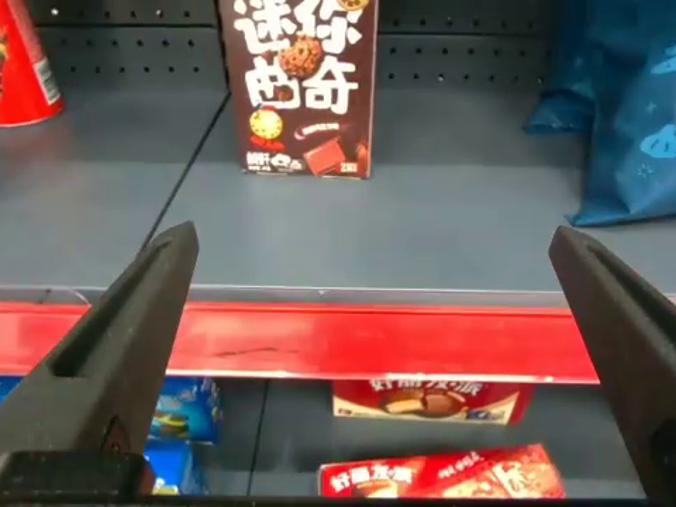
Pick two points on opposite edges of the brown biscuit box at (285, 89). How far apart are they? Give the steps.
True span ≈ 9.2 cm
Edges: (231, 89), (372, 89)
Span in the image = 372 − 231 = 141 px
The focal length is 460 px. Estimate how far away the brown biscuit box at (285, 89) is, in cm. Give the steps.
Distance from the camera = focal length × true span / span in the image = 460 × 9.2 / 141 = 30.0 cm
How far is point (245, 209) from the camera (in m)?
0.301
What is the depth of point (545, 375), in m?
0.240
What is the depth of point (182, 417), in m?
0.568
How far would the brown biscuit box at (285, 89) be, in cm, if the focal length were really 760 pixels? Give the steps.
Distance from the camera = focal length × true span / span in the image = 760 × 9.2 / 141 = 49.6 cm
